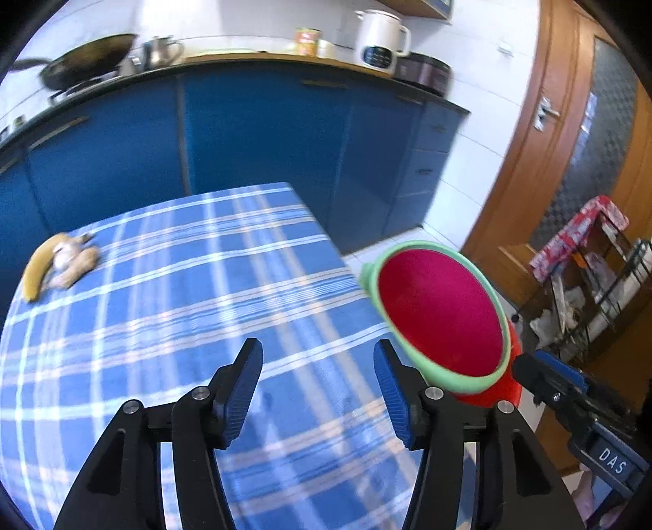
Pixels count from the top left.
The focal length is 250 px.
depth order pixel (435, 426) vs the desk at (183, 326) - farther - The desk at (183, 326).
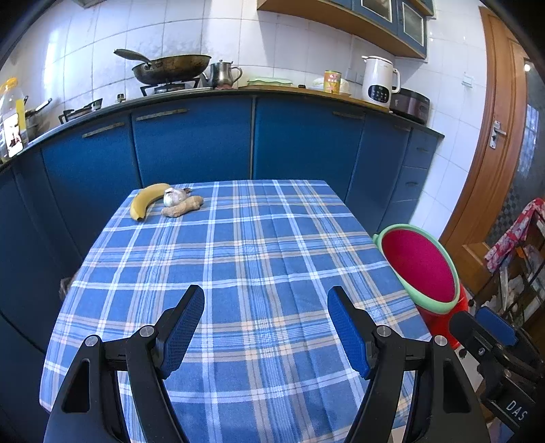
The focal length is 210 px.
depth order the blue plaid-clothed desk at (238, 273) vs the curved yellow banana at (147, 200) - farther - The curved yellow banana.
